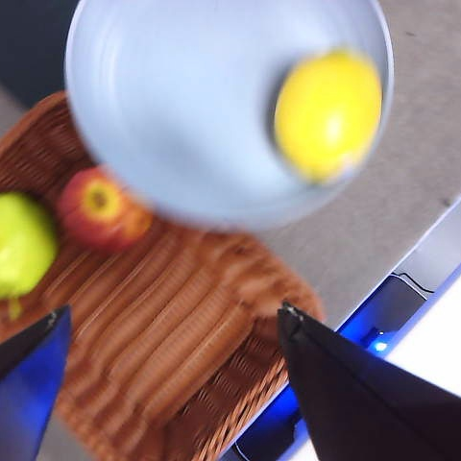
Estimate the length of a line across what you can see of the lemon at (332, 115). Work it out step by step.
True span ~ 6.2 cm
Opposite edges: (276, 102), (378, 127)
Apparent span = sqrt((378 - 276)**2 + (127 - 102)**2) = 105 px
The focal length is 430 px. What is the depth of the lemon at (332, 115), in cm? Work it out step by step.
Distance = focal length * true span / apparent span = 430 * 6.2 / 105 = 25.4 cm
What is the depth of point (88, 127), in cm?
27.8
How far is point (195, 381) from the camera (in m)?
0.369
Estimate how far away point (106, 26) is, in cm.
27.0
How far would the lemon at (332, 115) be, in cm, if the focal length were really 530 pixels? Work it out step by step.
Distance = focal length * true span / apparent span = 530 * 6.2 / 105 = 31.3 cm
